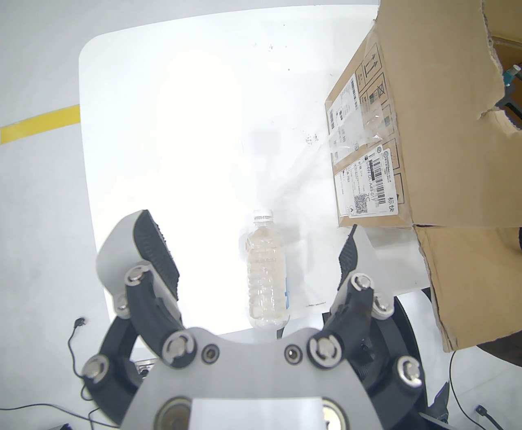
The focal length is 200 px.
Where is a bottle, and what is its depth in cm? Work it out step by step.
Location: (269, 303)
Edges: (264, 209), (269, 328)
Size in the image = √((269 - 264)² + (328 - 209)²) = 119 px
Physical size ≈ 17.2 cm
Distance from the camera = focal length · physical size / size in the image = 200 · 17.2 / 119 = 28.9 cm
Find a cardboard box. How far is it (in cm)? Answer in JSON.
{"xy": [448, 174], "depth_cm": 13.6}
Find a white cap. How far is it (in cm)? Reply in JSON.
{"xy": [262, 215], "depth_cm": 28.4}
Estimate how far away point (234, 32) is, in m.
0.352
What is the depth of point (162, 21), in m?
0.351
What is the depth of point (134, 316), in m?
0.070
